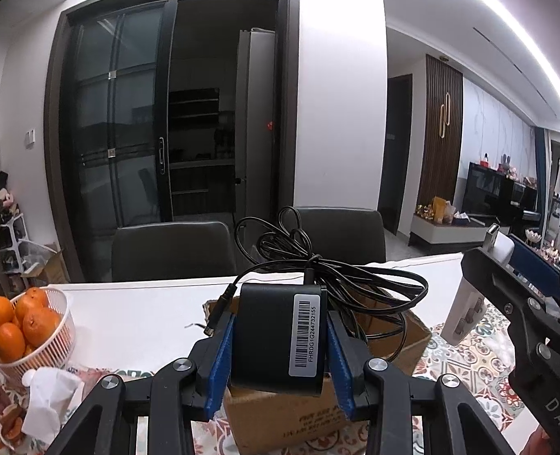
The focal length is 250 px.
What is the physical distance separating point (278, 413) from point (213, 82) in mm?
3355

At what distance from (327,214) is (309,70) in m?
0.908

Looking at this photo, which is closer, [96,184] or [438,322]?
[438,322]

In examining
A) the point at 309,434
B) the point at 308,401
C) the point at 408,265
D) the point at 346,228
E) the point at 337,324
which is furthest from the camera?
the point at 346,228

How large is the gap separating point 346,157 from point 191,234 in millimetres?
1094

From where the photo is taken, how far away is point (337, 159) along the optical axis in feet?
4.666

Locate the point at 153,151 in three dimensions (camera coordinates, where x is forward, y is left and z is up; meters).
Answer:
(1.275, 0.725, 0.452)

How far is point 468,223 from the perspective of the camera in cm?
237.8

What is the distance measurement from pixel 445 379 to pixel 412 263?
0.742 meters

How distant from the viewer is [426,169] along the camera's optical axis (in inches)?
95.59

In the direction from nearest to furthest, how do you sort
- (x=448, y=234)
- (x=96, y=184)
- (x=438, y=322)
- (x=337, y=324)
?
(x=337, y=324), (x=438, y=322), (x=96, y=184), (x=448, y=234)

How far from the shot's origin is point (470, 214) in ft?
8.703

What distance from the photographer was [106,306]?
0.457 meters

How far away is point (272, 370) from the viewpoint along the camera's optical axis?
93 millimetres

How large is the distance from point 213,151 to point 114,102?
200.0 centimetres

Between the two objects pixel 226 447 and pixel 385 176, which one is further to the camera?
pixel 385 176

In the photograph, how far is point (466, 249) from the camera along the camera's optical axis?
2426 millimetres

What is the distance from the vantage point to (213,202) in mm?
3197

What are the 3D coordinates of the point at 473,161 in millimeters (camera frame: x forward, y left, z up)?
(2501, -2521, 951)

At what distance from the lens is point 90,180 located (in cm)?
122.0

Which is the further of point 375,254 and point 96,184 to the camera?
point 96,184

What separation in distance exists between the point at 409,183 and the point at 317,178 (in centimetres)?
181.4

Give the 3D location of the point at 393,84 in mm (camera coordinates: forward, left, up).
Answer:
(2661, -1466, 1918)
